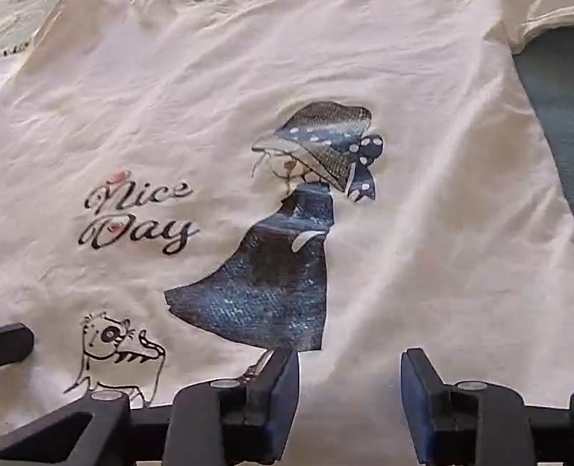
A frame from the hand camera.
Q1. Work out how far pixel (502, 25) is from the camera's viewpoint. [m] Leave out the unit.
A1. 0.331

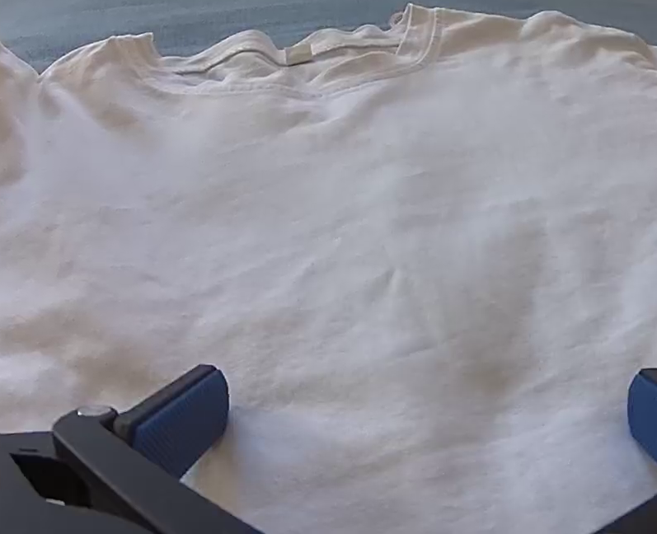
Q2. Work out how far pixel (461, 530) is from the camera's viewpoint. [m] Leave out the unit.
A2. 0.122

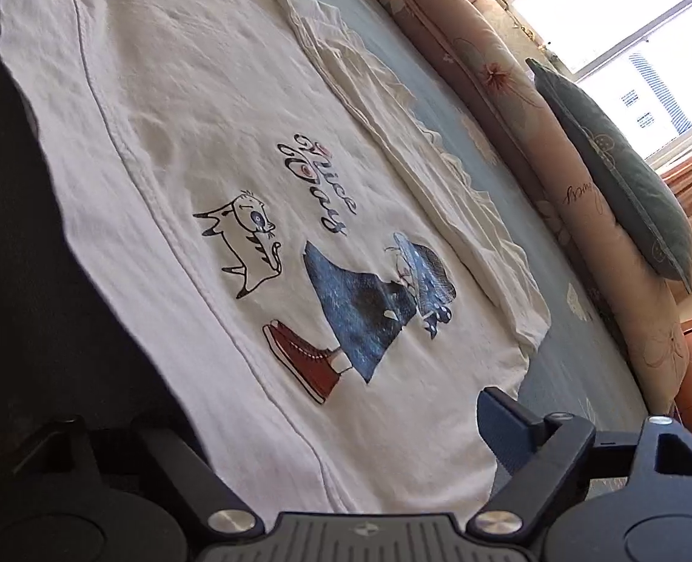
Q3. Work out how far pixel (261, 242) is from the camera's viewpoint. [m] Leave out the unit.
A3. 0.210

